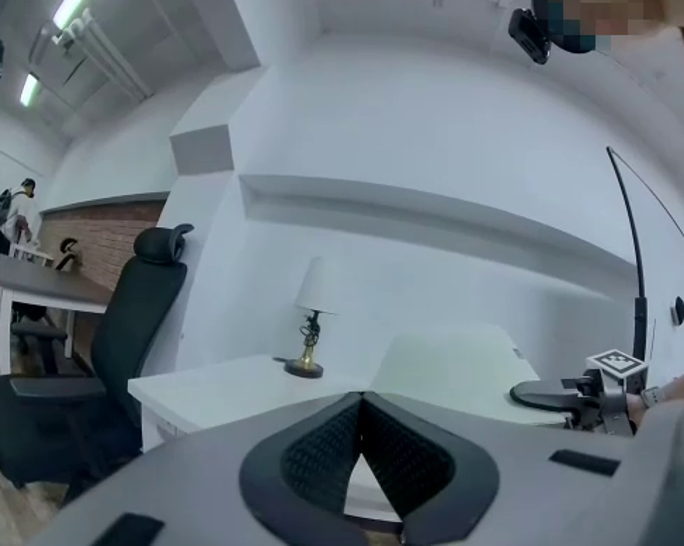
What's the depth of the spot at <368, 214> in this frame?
921 mm
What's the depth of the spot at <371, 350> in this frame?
787 mm
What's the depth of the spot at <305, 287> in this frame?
681 mm
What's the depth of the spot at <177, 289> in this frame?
591 mm
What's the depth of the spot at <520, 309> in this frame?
726 mm
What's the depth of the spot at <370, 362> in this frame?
775 mm
